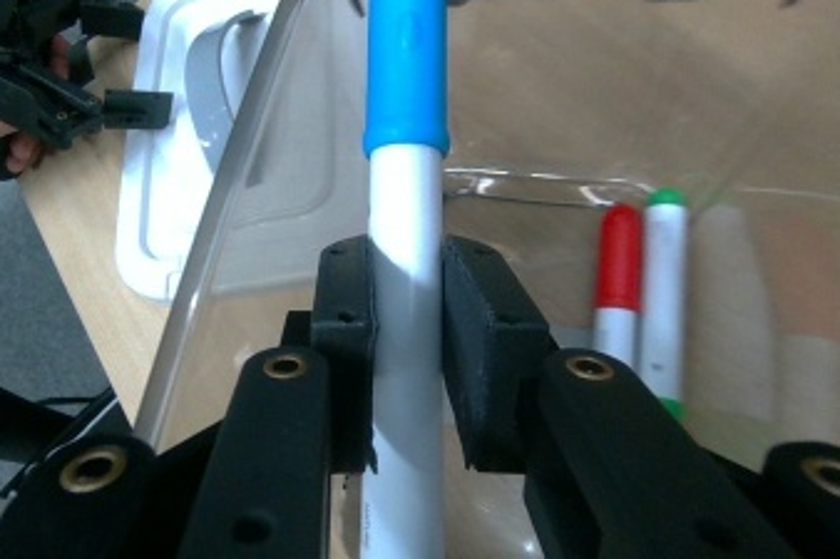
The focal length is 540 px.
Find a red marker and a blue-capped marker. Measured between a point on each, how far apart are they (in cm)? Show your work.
Red marker: at (617, 291), depth ≈ 21.7 cm
Blue-capped marker: at (406, 135), depth ≈ 10.7 cm
Difference across the image ≈ 10.3 cm
Depth difference = 21.7 - 10.7 = 11.0 cm
Straight-line distance = sqrt(difference across the image^2 + depth difference^2) = sqrt(10.3^2 + 11.0^2) = 15.1 cm
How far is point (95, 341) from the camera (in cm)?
31.1
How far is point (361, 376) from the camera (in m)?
0.079
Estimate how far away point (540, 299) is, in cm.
24.4
